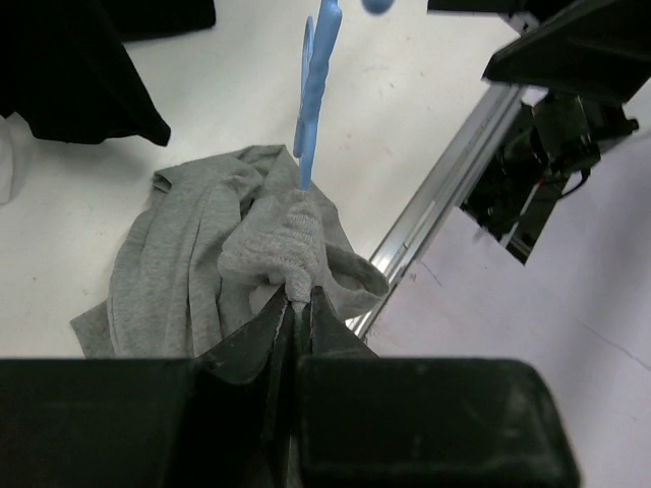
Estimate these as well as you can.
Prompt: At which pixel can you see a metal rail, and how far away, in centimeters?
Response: 437,194, 49.8 cm

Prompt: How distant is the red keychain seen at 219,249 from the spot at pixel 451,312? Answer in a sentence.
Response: I can't spot any red keychain.

